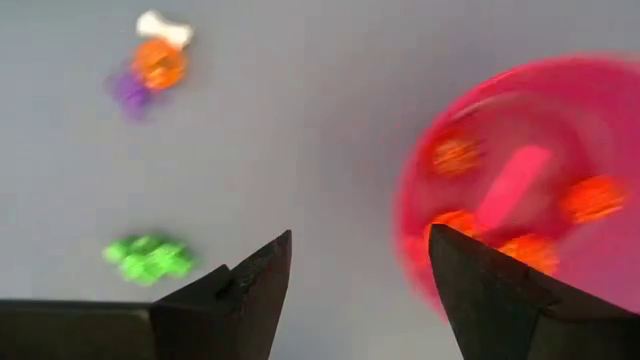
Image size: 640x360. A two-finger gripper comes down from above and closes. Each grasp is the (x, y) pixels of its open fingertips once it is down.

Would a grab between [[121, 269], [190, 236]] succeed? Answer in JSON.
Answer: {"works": true}

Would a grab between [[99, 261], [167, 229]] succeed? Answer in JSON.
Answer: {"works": false, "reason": "slips"}

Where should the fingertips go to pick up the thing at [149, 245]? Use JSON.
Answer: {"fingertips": [[111, 266], [198, 239]]}

